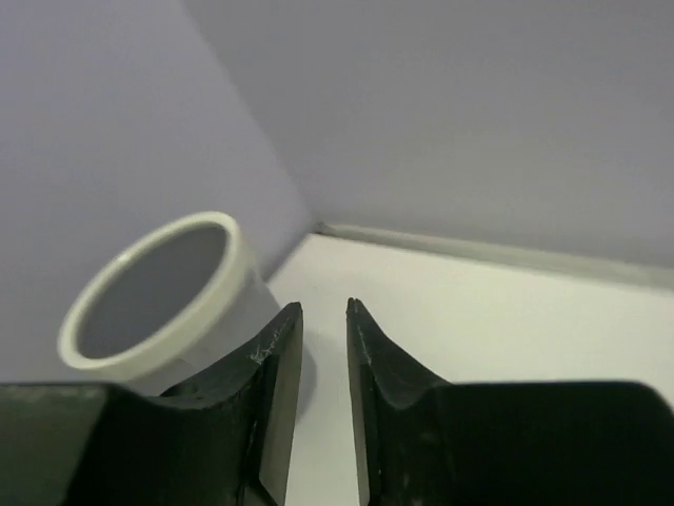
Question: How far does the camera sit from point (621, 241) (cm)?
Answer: around 54.6cm

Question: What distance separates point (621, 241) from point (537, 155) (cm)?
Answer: around 16.5cm

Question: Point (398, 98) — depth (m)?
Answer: around 0.588m

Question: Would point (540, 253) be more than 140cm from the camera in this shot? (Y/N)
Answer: N

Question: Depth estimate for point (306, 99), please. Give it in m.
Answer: around 0.700m

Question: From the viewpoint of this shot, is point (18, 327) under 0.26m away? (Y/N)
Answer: N

